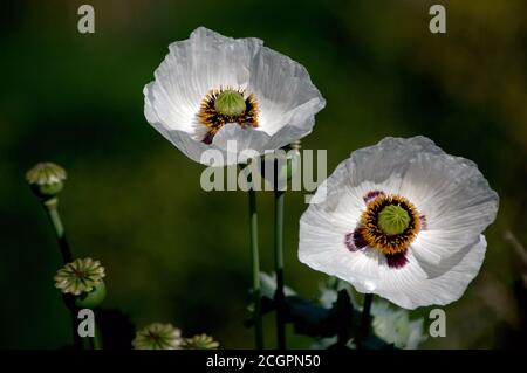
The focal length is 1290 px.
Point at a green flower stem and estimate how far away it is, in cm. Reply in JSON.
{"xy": [255, 267], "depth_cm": 61.1}
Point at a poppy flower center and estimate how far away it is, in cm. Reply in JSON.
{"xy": [226, 110], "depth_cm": 65.2}
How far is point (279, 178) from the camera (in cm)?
60.8
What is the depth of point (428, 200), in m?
0.635
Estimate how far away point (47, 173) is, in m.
0.629
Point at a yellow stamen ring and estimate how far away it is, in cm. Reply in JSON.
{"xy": [381, 233], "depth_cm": 64.0}
